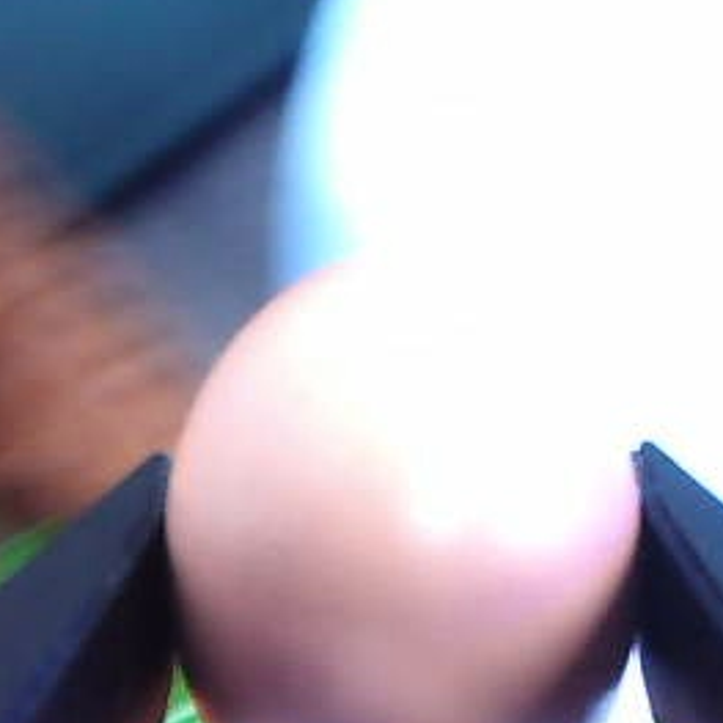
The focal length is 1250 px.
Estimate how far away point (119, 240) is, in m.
0.34
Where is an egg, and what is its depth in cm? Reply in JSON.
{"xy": [402, 531], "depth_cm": 8.7}
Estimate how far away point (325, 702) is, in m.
0.09
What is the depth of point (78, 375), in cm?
28.1
